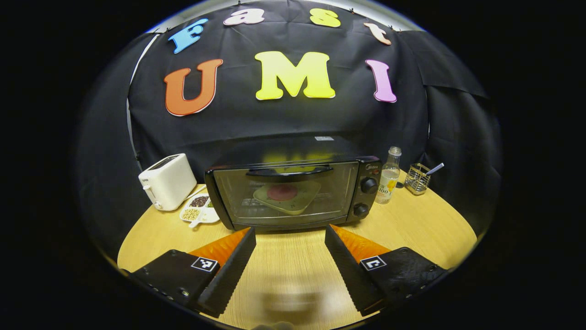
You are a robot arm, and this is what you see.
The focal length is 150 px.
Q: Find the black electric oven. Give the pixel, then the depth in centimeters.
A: 293,192, 26 cm
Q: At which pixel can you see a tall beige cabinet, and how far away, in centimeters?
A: Can't see any tall beige cabinet.
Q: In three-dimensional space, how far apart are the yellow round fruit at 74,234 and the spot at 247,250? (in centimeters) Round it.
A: No yellow round fruit visible.
